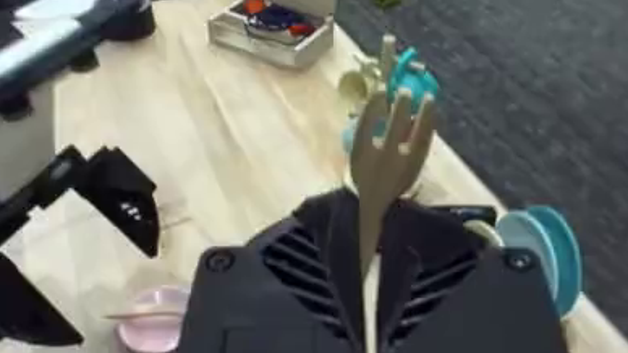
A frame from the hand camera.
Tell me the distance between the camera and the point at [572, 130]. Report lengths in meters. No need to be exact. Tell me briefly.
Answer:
Depth: 2.1 metres.
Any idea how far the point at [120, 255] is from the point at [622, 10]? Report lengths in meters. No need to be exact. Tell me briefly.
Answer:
Just about 2.9 metres.
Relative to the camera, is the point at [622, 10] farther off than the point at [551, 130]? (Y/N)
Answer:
Y
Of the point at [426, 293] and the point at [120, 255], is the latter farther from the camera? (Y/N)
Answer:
Y
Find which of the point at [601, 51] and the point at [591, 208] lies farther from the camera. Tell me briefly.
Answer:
The farther one is the point at [601, 51].
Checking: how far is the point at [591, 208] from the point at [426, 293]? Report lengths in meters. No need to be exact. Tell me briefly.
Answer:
1.9 metres
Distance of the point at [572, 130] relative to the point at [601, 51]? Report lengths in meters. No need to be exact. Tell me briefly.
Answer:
It's about 0.6 metres.
